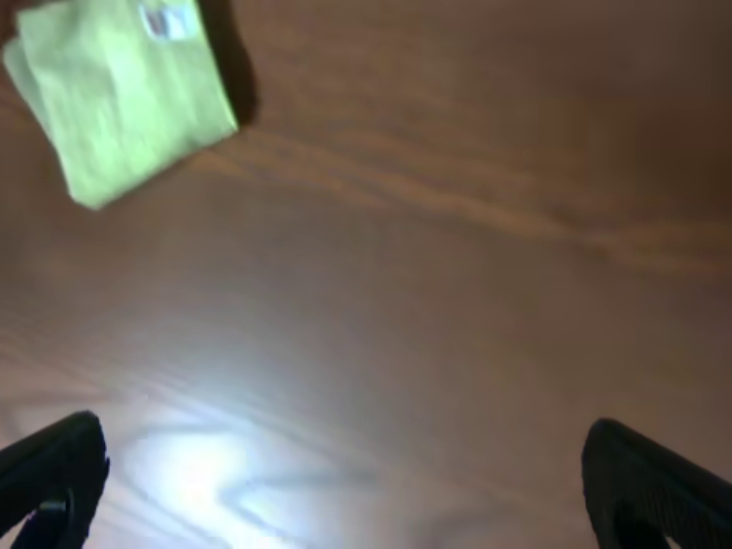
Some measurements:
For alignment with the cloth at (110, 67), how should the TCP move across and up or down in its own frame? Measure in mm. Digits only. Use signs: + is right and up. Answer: (-165, 59)
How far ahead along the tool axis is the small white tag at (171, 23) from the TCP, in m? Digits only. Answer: 0.309
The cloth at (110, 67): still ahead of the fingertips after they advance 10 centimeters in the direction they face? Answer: yes
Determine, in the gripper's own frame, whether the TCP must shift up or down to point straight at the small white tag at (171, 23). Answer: up
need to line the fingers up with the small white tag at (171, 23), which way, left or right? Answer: left
